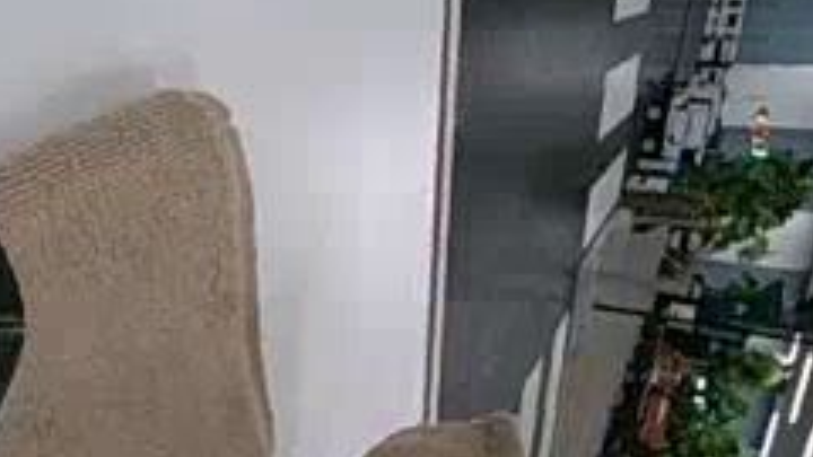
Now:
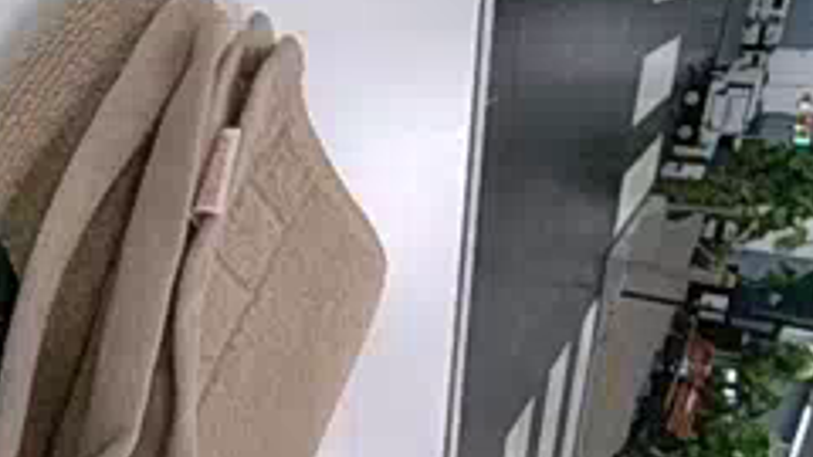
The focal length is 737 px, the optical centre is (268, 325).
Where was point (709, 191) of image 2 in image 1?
[674, 203]
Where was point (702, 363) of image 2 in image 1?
[672, 372]
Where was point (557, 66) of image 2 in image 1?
[522, 84]
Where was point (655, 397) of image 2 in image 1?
[627, 408]
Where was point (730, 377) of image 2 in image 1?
[699, 384]
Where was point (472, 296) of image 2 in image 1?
[445, 313]
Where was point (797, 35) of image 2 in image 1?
[751, 52]
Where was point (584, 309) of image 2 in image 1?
[555, 322]
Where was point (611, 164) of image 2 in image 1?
[576, 178]
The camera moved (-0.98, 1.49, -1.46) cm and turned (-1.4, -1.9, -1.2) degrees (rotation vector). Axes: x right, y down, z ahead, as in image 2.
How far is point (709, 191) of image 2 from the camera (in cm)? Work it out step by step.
In image 1: (674, 203)
Lens distortion: small
With the camera's turn undone = (674, 203) rotated by (1.4, 1.9, 1.2) degrees = (711, 191)
Shift in x = 711 - 709 = 2 px, too small to triangulate
Depth ≈ 773.5 cm
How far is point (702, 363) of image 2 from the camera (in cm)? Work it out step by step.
In image 1: (672, 372)
Lens distortion: small
With the camera's turn undone = (672, 372) rotated by (1.4, 1.9, 1.2) degrees = (703, 364)
Shift in x = 703 - 702 = 1 px, too small to triangulate
Depth ≈ 964.4 cm
